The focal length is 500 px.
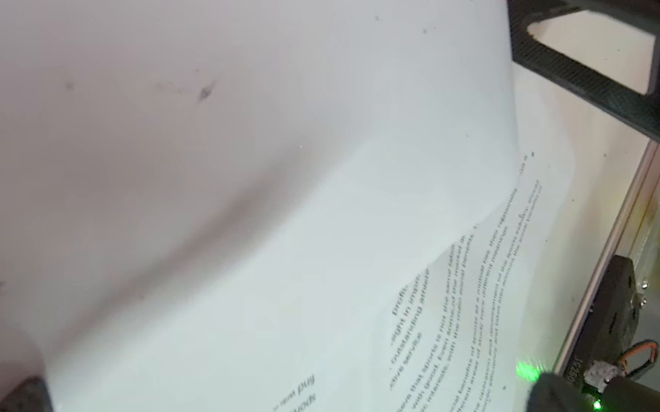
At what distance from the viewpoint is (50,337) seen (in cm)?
9.6

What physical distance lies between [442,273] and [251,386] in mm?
88

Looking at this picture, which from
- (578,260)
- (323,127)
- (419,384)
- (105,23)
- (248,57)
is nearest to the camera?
(105,23)

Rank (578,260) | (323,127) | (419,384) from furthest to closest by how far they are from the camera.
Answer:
(578,260) → (419,384) → (323,127)

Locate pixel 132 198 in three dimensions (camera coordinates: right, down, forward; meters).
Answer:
(-0.041, -0.002, 0.101)

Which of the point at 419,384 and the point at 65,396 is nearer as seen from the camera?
the point at 65,396

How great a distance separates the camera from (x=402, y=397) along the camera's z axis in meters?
0.194

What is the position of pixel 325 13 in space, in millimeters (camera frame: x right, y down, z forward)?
(-1, -46, 122)

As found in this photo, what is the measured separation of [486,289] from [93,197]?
0.581ft

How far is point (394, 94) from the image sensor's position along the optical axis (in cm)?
14.8

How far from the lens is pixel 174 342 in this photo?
11.8 centimetres

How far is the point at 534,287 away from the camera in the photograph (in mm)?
268

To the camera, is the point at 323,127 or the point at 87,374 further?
the point at 323,127

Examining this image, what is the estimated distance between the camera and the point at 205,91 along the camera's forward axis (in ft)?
0.348

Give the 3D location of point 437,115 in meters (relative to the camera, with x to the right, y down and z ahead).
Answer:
(0.035, -0.029, 0.167)

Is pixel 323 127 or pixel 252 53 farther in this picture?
pixel 323 127

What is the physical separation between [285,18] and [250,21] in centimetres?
1.0

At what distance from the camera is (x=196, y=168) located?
11.0 cm

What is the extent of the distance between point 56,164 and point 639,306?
412mm

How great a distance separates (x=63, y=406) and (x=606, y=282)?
340mm

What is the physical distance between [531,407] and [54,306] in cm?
9.0

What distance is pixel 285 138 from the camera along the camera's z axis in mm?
125

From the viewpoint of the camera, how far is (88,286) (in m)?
0.100
